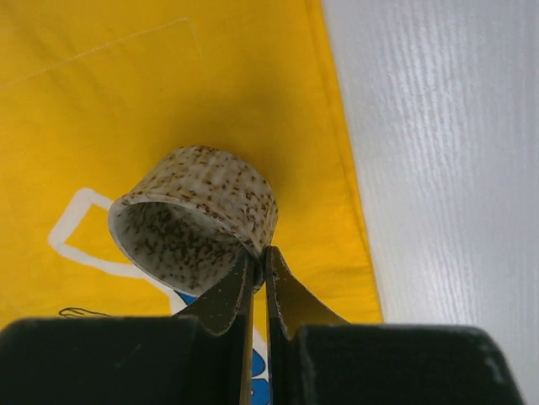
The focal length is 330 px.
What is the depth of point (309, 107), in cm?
14.2
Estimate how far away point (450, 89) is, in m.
0.131
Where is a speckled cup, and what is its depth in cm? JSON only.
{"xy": [203, 207], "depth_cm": 12.0}
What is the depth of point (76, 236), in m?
0.206
